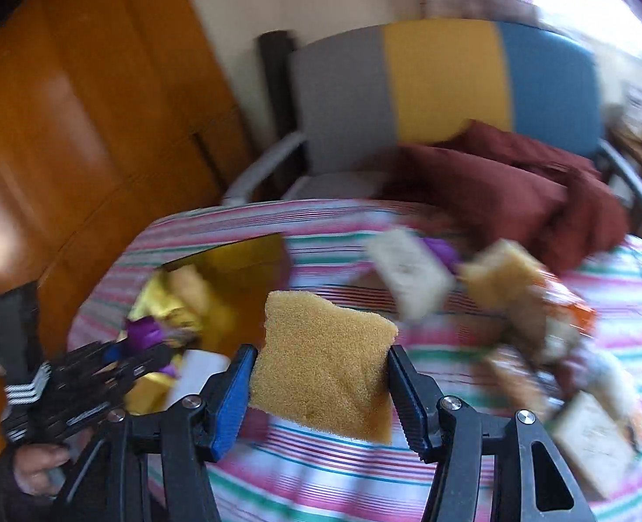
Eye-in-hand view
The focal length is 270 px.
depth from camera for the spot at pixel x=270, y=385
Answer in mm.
About 98 millimetres.
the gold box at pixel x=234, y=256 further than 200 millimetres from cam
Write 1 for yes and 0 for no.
1
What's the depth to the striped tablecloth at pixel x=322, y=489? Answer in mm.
About 177 millimetres.
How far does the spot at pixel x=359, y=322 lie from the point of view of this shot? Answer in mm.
About 114 millimetres.
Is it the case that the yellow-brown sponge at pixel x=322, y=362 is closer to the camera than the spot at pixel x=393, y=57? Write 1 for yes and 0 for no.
1
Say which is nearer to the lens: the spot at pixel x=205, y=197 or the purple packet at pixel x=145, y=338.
The purple packet at pixel x=145, y=338.
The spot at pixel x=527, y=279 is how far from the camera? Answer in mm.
About 191 millimetres.
